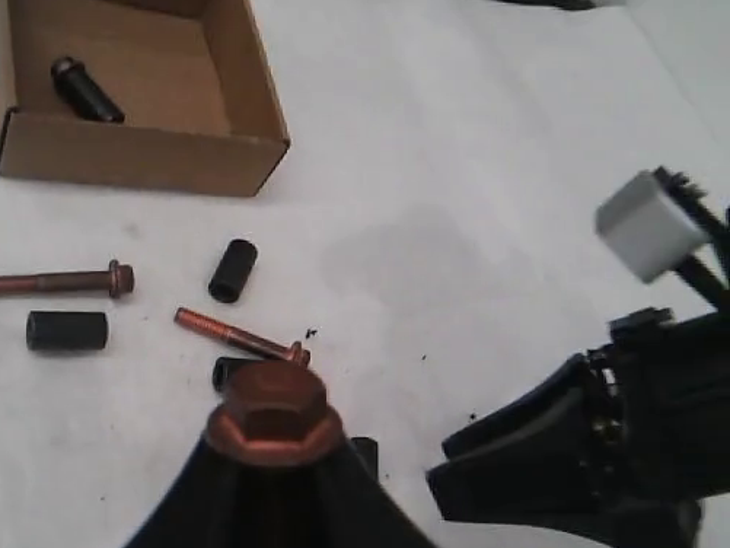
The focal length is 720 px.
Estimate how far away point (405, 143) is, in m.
0.533
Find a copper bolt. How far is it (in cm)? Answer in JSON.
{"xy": [200, 324], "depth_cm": 36.3}
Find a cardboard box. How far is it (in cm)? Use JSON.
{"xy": [162, 32], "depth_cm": 47.1}
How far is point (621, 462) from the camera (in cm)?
23.9
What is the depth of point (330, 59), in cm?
54.5
